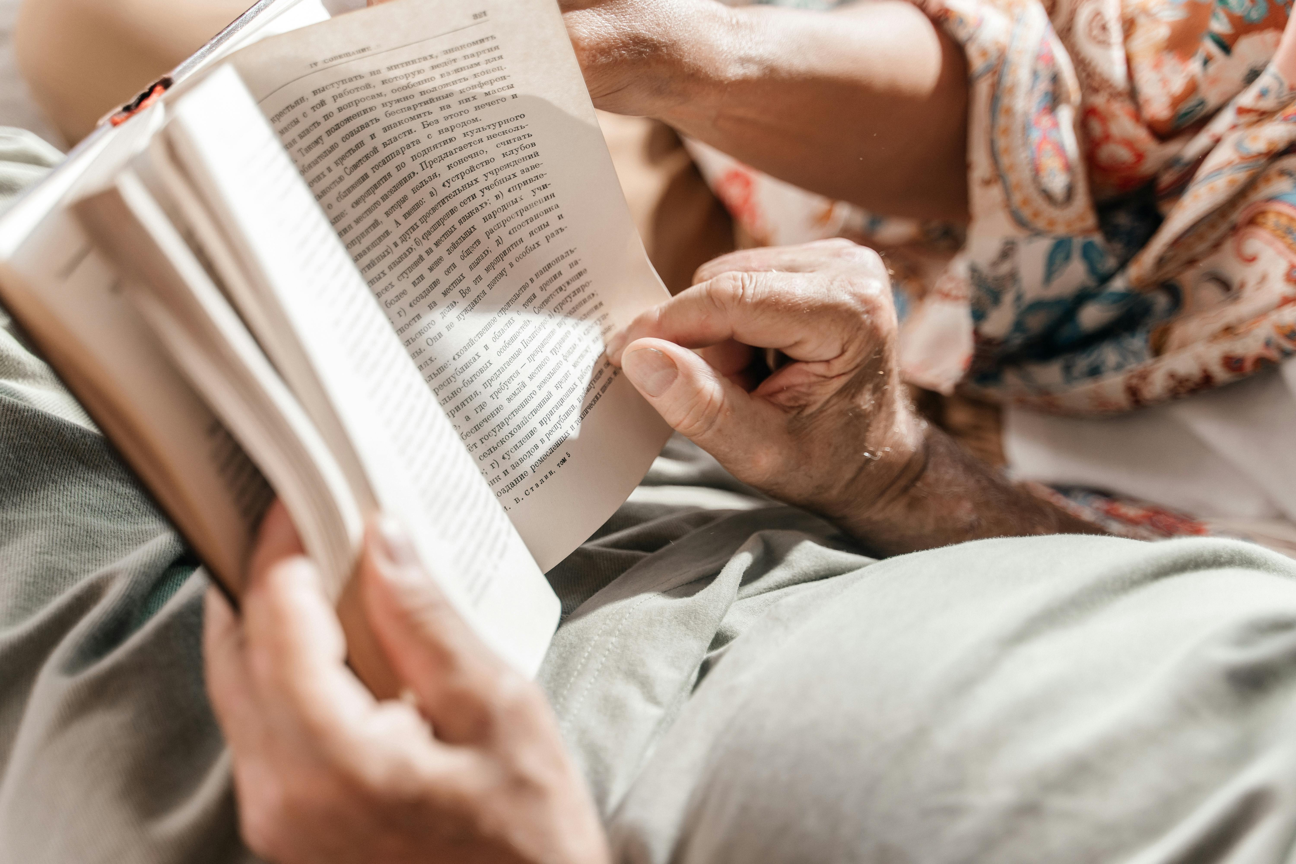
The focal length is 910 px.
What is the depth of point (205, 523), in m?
0.244
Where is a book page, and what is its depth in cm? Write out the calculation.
Location: (355, 369)
Edge pixels: (189, 95), (537, 665)
Apparent size = √((537 - 189)² + (665 - 95)²) = 668 px
Real size ≈ 19.0 cm
Depth = focal length × real size / apparent size = 910 × 19.0 / 668 = 25.9 cm
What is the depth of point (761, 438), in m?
0.384
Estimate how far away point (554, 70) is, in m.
0.346
